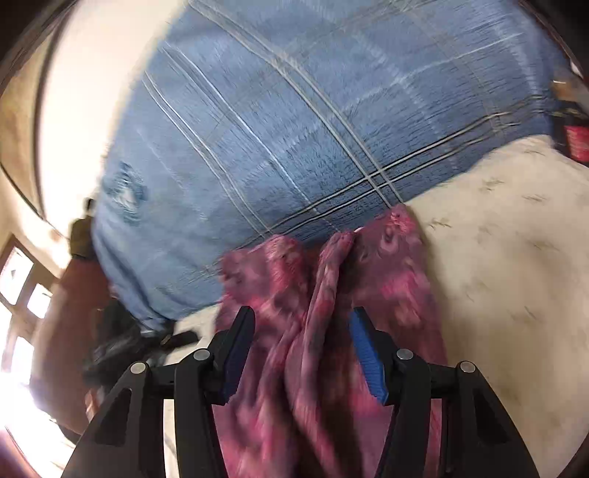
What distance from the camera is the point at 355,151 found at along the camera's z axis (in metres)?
0.197

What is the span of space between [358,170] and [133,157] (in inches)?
13.81

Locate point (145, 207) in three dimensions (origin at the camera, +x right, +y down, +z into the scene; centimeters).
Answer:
(-26.9, -7.3, 33.3)

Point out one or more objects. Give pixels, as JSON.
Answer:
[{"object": "garment", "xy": [324, 324]}, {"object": "sheet", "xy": [515, 257]}]

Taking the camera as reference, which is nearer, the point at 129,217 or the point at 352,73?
the point at 352,73

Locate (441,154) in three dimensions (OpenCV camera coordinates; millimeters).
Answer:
(138, -91, 171)

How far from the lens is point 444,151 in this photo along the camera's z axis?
0.553 ft

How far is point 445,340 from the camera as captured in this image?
124mm

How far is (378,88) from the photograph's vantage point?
157 millimetres

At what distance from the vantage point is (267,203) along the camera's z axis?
10.30 inches

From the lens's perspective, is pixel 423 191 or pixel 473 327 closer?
pixel 473 327

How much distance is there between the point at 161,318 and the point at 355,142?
63.6 centimetres

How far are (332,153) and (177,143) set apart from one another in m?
0.206

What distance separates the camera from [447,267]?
0.495 ft

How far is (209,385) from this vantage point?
6.3 centimetres

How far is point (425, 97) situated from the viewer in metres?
0.148

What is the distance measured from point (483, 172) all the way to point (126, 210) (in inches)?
22.08

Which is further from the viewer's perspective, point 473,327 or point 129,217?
point 129,217
